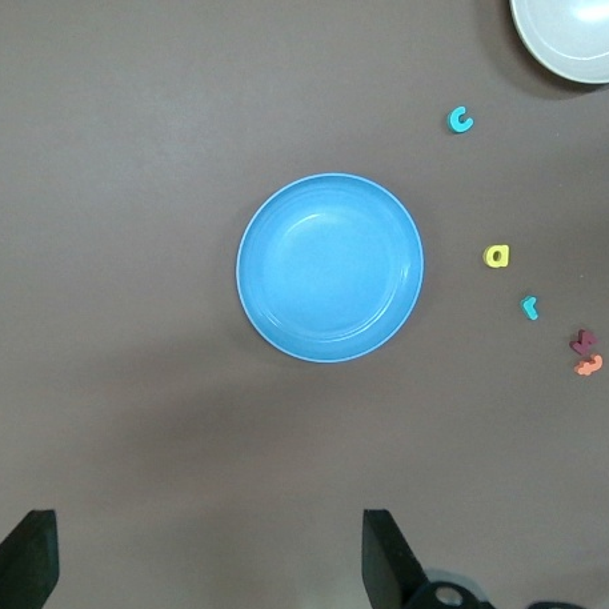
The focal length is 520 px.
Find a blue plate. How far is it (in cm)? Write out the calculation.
Pixel: (329, 259)
Opposite edges: (330, 173), (330, 361)
Span in pixels = 361 - 173 = 188 px
True span ~ 19.7 cm
Distance from the camera = focal length * true span / span in pixels = 520 * 19.7 / 188 = 54.5 cm
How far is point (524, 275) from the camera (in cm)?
57.8
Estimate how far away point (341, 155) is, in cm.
53.7
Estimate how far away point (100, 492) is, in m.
0.59
